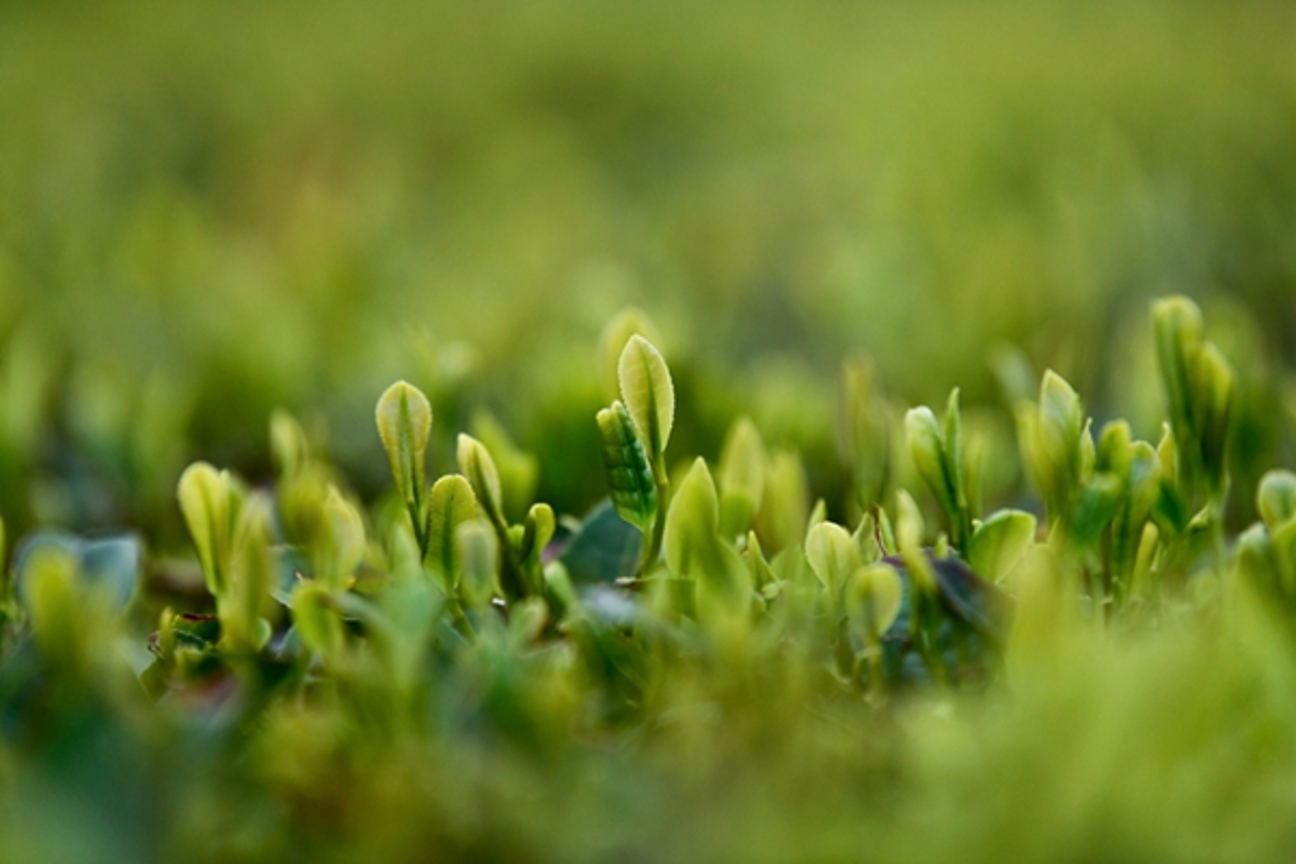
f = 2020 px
<question>How long would a straight line from the curled leaf at pixel <627, 467> to the tea leaf at pixel <405, 437> be in centimetres? Round it. Tell me briefly.</question>
<answer>Roughly 4 centimeters.</answer>
<question>Give the depth of the curled leaf at pixel <627, 467> relative to the camera. Give it in centimetres. Round it. Tell me briefly.</question>
<answer>Roughly 32 centimeters.</answer>
<question>Can you tell if pixel <446, 729> is closer to the camera than the green leaf at pixel <1215, 413>? (Y/N)</question>
<answer>Y</answer>
<question>Tell me the distance from the viewpoint to the upright sprout at pixel <1195, 407>. Give it in centimetres. Round it. Tell me briefly.</question>
<answer>Its depth is about 34 centimeters.</answer>
<question>In this image, is the tea leaf at pixel <405, 437> over 50 centimeters away from the camera? (Y/N)</question>
<answer>N</answer>
<question>Along the viewing direction, how far away is the yellow-green leaf at pixel <208, 519> in centimetres? Round it. Tell me briefly.</question>
<answer>About 33 centimeters.</answer>
